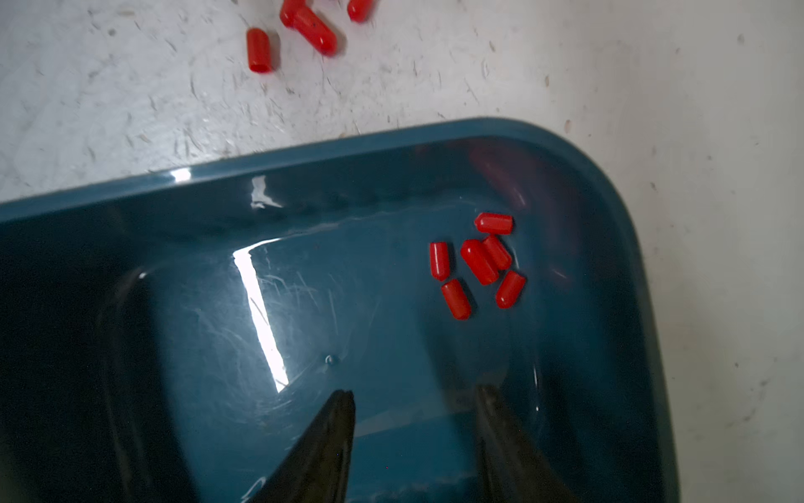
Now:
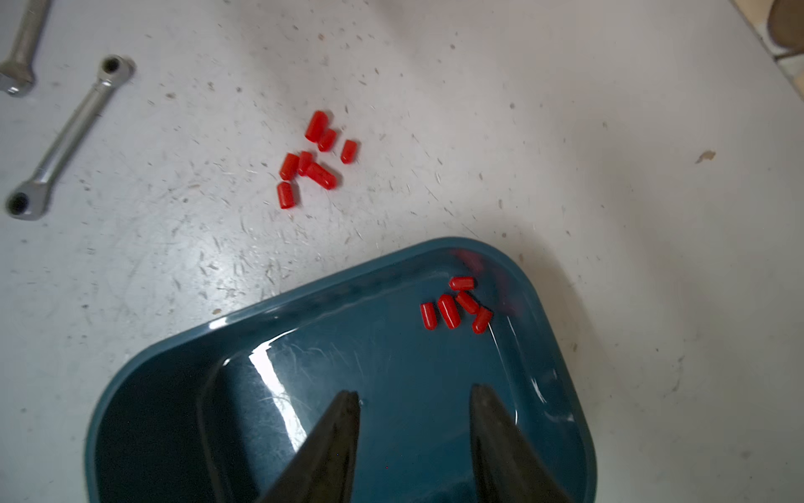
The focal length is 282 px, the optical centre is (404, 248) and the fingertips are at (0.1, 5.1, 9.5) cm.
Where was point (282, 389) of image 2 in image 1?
[224, 323]
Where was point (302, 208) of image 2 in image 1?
[282, 77]
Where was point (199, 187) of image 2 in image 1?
[134, 16]
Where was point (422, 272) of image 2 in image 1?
[441, 197]
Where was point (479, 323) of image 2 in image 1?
[506, 294]
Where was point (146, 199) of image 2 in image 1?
[54, 19]
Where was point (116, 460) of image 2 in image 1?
out of view
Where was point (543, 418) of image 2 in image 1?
[574, 429]
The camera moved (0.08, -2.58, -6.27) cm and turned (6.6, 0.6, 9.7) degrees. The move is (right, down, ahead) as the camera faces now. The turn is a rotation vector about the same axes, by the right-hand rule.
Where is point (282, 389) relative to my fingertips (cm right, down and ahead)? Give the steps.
Same point in image 1: (224, 323)
Lens distortion: small
With the camera's turn undone = (224, 323) rotated by (-6.6, -0.6, -9.7) degrees = (230, 391)
Disparity in x = 230 - 282 = -52 px
Pixels from centre = 230 - 404 = -174 px
Depth = (focal length * move right - pixels from centre * move ahead) / disparity = (282 * 0.08 - (-174) * (-6.27)) / (-52) = (22.56 - 1090.98) / (-52) = -1068.42 / (-52) = 20.5 cm
Right of the camera ~ -8.9 cm
Down from the camera ~ 9.6 cm
Offset = (right, down, depth) - fingertips = (-8.9, 9.6, 20.5) - (0.1, 5.1, 9.5) = (-9.0, 4.5, 11.0) cm
Would closing now pinch that exact spot? no
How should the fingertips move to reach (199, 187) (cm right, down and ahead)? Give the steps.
Same point in image 1: (134, 16)
Lens distortion: small
With the camera's turn undone = (134, 16) rotated by (-6.6, -0.6, -9.7) degrees = (118, 108)
Disparity in x = 118 - 199 = -81 px
Pixels from centre = 118 - 404 = -286 px
Depth = (focal length * move right - pixels from centre * move ahead) / disparity = (282 * 0.08 - (-286) * (-6.27)) / (-81) = (22.56 - 1793.22) / (-81) = -1770.66 / (-81) = 21.9 cm
Right of the camera ~ -16.0 cm
Down from the camera ~ -4.4 cm
Offset = (right, down, depth) - fingertips = (-16.0, -4.4, 21.9) - (0.1, 5.1, 9.5) = (-16.1, -9.5, 12.4) cm
Would closing now pinch that exact spot? no
